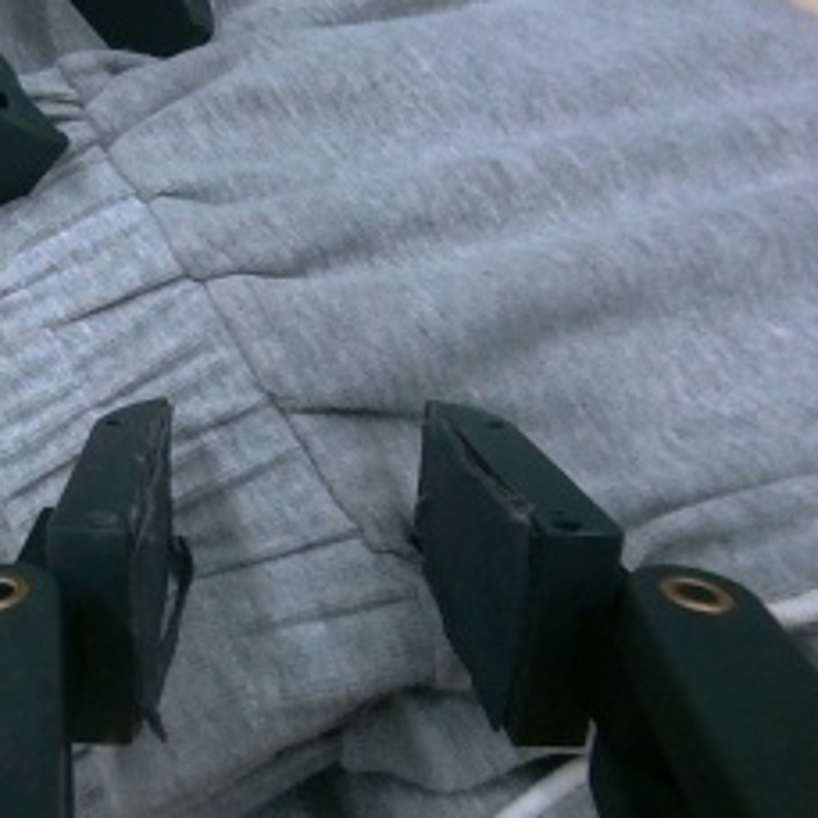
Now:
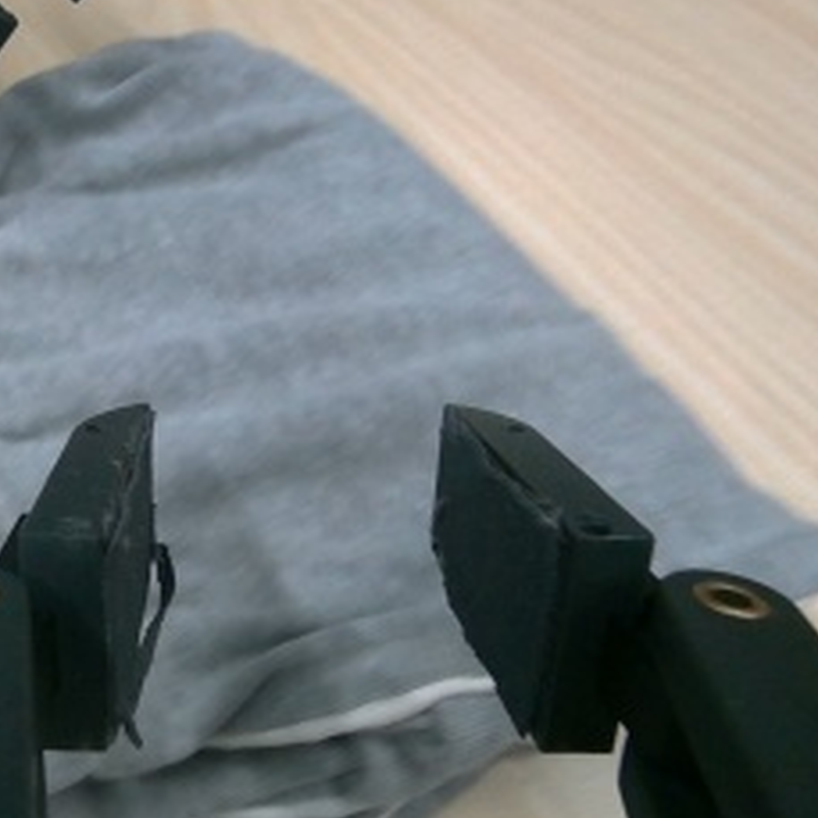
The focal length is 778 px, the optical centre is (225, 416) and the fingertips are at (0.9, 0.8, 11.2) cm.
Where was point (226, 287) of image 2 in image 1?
[506, 112]
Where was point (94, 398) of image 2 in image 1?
[373, 223]
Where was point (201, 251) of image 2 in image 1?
[468, 76]
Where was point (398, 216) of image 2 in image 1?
[712, 25]
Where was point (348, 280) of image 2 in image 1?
[658, 100]
